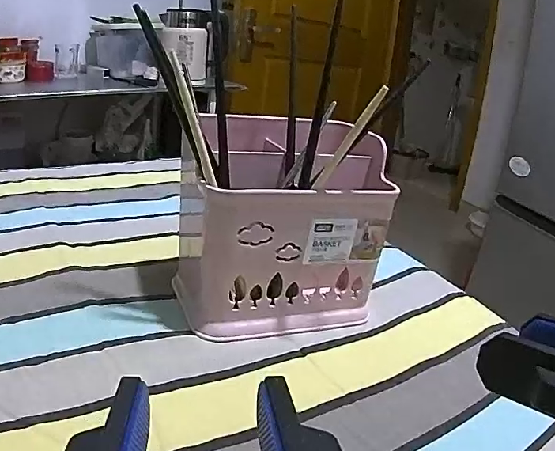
- How far away does the spot at 239,267 sit from the point where this was shot? A rough figure will do. Reply in plain English.
- The depth is 0.32 metres.
- Can you tell how far the spot at 18,275 is from the camera? A rough figure will do. Reply in plain English.
- Maybe 0.36 metres.
- what depth is the spot at 156,434 at
A rough figure will do. Reply in plain English.
- The camera is 0.24 metres from the spot at 156,434.
- Would you say the spot at 396,392 is behind the spot at 117,82, depth-wise, from the camera's view? (yes/no)
- No
